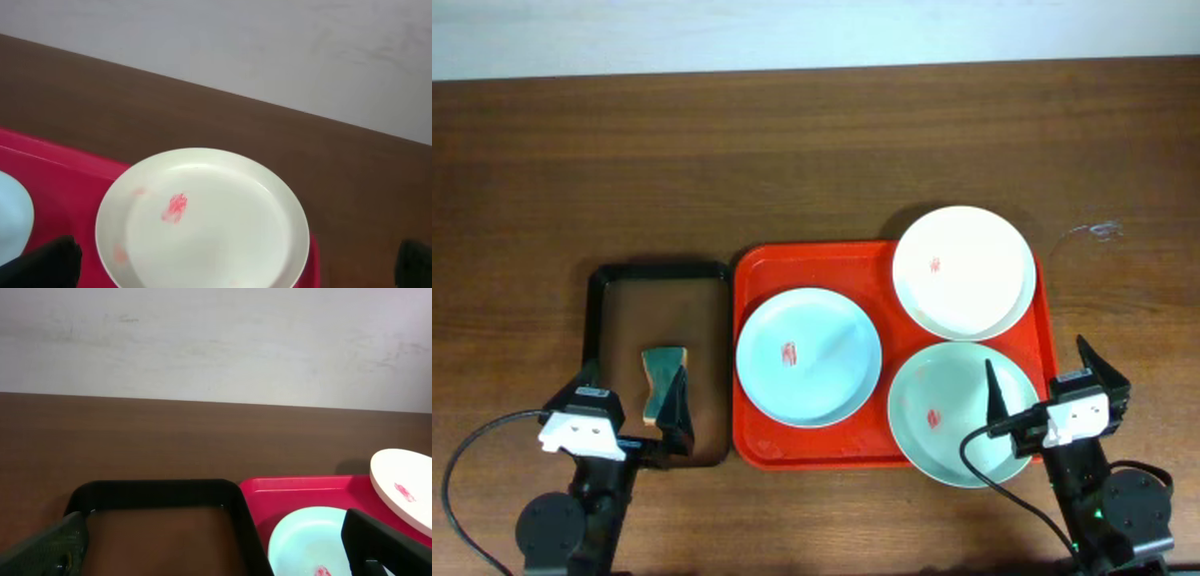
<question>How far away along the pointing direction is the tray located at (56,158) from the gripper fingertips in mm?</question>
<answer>246</answer>
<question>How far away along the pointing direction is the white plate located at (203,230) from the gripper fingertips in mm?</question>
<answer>170</answer>
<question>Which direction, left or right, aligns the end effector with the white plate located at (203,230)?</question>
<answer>left</answer>
